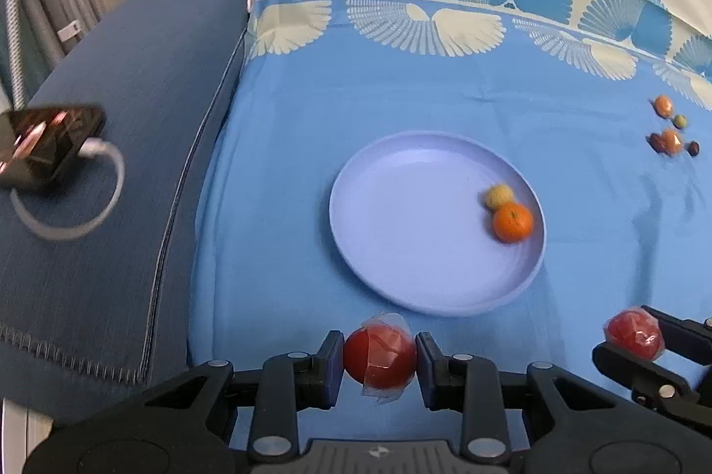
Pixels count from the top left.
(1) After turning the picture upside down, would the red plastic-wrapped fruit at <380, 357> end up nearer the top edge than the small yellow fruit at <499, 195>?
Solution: yes
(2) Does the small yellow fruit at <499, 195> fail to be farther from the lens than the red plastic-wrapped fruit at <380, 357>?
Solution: no
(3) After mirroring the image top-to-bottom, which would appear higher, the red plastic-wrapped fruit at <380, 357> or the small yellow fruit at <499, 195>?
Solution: the red plastic-wrapped fruit
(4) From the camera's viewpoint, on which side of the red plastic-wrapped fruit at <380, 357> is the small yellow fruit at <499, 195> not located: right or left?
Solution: left
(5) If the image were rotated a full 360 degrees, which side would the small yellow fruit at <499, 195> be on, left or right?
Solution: right
